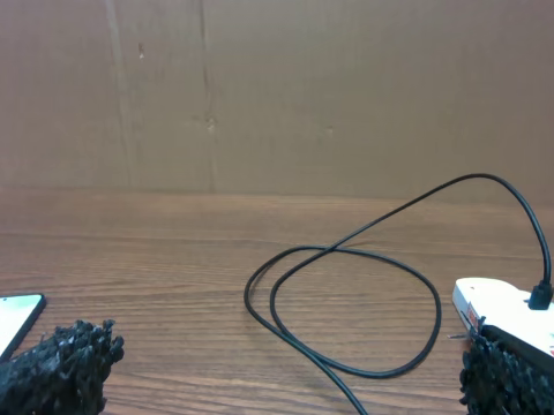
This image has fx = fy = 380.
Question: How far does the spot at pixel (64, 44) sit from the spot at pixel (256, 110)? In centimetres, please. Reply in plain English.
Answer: Straight-line distance, the spot at pixel (256, 110) to the spot at pixel (64, 44): 31 centimetres.

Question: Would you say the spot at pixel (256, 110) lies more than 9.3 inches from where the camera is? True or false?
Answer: true

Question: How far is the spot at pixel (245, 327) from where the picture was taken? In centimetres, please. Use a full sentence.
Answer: The spot at pixel (245, 327) sits 35 centimetres from the camera.

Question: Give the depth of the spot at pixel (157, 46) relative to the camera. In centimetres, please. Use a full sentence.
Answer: In camera coordinates, the spot at pixel (157, 46) has a depth of 56 centimetres.

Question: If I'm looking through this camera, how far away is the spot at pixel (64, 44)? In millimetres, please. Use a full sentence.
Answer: The spot at pixel (64, 44) appears at a camera distance of 576 millimetres.

